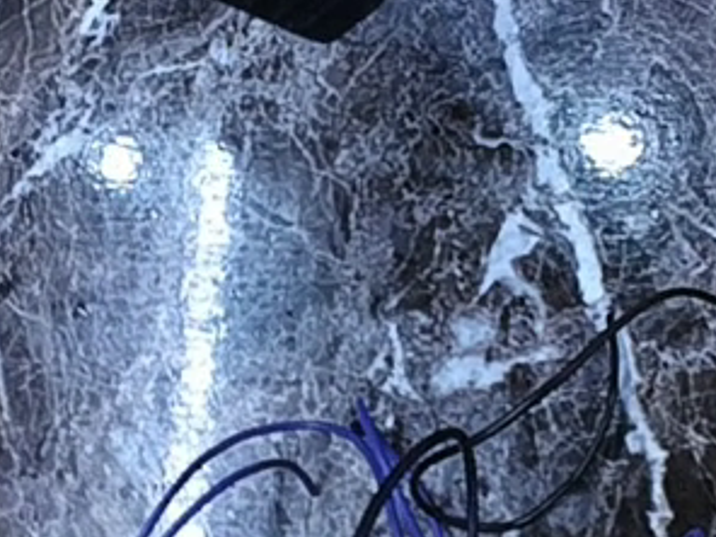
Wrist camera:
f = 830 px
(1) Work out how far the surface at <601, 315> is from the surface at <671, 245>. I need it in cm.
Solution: around 2.3cm
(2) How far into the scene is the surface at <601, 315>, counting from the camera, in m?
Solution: around 0.174m
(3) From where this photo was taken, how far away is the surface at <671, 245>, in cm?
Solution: around 17.5cm
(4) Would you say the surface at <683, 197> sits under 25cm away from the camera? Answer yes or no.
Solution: yes
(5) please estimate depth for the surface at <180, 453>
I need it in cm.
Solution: around 18.6cm
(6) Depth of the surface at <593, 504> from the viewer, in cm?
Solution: around 16.4cm
